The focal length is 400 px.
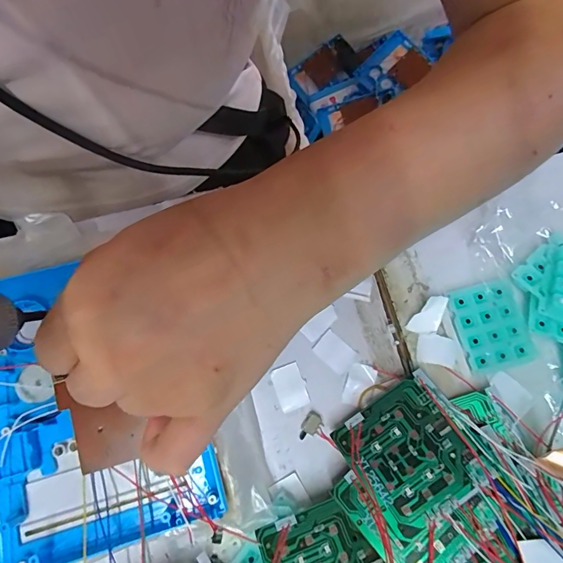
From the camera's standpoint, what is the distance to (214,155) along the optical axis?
368mm

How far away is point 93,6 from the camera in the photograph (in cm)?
17.4

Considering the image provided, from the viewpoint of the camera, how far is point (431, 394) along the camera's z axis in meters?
0.254

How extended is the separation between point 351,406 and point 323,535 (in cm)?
8.0

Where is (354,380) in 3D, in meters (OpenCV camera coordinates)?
(0.050, 0.069, 0.278)

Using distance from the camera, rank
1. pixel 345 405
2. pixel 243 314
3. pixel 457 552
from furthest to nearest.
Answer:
pixel 345 405 → pixel 457 552 → pixel 243 314

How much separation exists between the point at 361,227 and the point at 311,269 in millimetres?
25

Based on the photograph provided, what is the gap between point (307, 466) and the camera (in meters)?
0.266

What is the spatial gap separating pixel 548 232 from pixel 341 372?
7.28 inches

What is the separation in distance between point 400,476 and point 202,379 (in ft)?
0.511

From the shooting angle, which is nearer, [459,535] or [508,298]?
[459,535]

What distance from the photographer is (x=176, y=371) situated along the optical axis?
14.4 cm

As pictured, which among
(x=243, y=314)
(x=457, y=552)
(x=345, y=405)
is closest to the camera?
(x=243, y=314)

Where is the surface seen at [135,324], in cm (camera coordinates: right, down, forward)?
(-5.0, 1.5, 13.7)

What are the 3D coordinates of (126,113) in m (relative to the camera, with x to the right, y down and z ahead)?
(-0.086, -0.092, 0.223)

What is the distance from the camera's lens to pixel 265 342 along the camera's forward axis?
0.154 m

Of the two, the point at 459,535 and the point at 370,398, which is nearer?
the point at 459,535

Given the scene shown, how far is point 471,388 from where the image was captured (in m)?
0.267

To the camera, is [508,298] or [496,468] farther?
[508,298]

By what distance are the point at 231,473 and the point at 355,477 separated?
0.076 m

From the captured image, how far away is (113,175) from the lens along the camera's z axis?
325mm

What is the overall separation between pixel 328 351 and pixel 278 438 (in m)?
0.068

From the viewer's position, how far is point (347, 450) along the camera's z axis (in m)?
0.251
